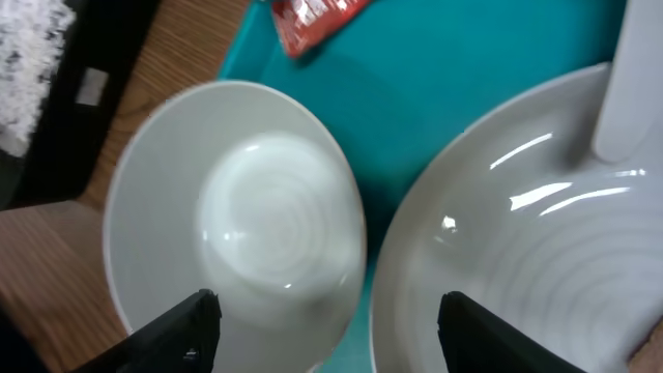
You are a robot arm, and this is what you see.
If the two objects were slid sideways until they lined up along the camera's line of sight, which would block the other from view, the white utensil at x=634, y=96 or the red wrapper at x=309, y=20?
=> The white utensil
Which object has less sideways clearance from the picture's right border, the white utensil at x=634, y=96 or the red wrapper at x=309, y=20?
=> The white utensil
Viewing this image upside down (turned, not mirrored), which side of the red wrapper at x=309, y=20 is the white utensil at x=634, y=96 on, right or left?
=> Left
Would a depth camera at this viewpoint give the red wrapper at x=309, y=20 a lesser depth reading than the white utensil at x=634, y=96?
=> No
